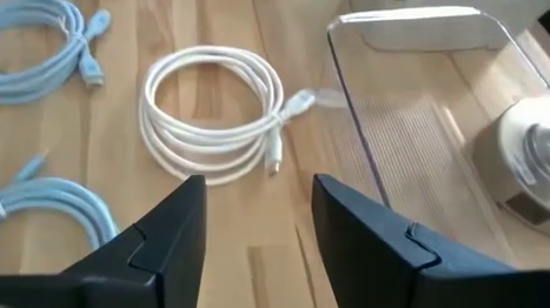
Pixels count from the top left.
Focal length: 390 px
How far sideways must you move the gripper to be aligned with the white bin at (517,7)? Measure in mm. 284 millimeters right
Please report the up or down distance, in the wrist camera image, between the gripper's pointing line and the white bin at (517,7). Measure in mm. 37 millimeters up
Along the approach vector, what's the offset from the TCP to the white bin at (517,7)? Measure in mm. roughly 317 millimeters
